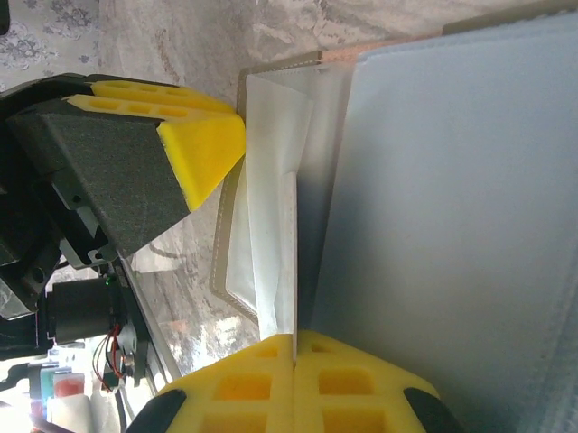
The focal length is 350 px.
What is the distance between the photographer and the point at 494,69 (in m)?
0.072

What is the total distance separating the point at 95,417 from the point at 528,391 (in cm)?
79.4

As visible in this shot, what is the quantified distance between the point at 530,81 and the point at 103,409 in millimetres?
696

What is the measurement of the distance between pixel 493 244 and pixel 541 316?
0.016m

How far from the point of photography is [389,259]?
0.315 ft

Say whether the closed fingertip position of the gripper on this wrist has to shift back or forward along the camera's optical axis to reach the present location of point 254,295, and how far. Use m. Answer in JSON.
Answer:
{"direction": "forward", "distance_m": 0.062}

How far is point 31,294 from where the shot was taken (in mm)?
125

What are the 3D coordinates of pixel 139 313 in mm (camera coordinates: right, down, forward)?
(-144, 92, 334)

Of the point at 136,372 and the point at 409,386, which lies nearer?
the point at 409,386

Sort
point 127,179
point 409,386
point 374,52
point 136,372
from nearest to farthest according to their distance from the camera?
point 409,386, point 374,52, point 127,179, point 136,372

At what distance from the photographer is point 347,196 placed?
10.8 centimetres

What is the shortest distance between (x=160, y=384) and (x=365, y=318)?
252mm

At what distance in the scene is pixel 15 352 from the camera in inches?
12.20

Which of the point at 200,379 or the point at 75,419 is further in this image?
the point at 75,419

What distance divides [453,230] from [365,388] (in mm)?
40

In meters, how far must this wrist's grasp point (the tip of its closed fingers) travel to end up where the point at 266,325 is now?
0.048

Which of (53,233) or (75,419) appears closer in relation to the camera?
(53,233)

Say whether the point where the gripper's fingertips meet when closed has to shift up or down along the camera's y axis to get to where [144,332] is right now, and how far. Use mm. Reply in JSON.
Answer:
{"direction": "down", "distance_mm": 69}

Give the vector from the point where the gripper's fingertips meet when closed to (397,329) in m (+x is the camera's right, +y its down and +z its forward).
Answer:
(0.028, -0.005, 0.001)

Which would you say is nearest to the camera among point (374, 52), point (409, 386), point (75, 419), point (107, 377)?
point (409, 386)

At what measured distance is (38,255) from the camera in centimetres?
13.0

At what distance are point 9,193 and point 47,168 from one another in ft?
0.045

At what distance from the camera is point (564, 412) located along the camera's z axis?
6.4 cm

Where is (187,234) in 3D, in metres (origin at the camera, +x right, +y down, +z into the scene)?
(-0.065, 0.011, 0.222)

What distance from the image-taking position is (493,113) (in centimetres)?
7.4

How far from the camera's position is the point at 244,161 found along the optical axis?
156 millimetres

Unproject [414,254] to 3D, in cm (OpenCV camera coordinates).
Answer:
(3.2, 1.0, 9.0)
